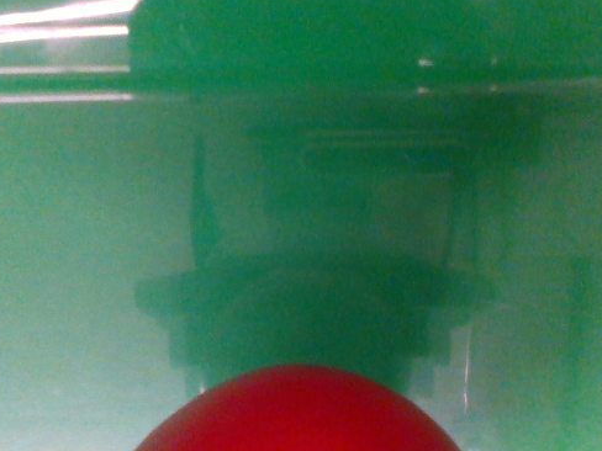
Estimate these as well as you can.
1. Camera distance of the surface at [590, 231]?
The camera is 7.5 in from the surface at [590, 231].
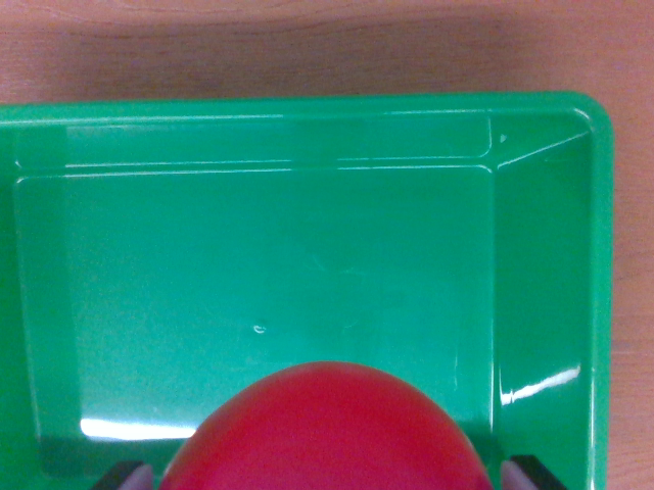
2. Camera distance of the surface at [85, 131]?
The camera is 14.3 in from the surface at [85, 131].
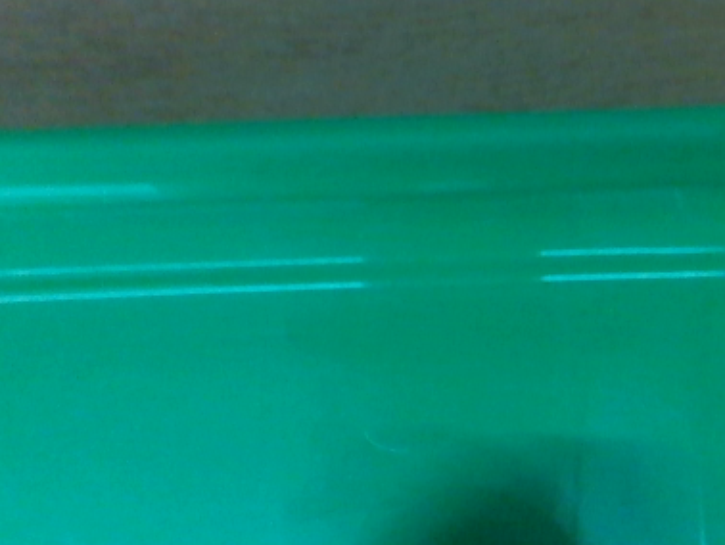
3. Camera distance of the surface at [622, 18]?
The camera is 11.9 in from the surface at [622, 18].
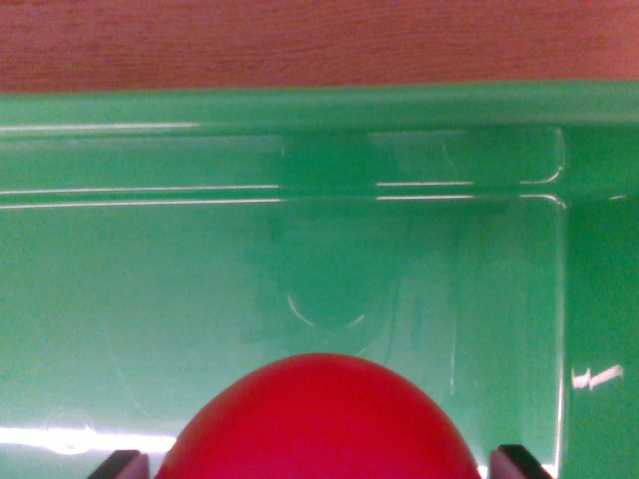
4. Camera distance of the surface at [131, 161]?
The camera is 11.5 in from the surface at [131, 161].
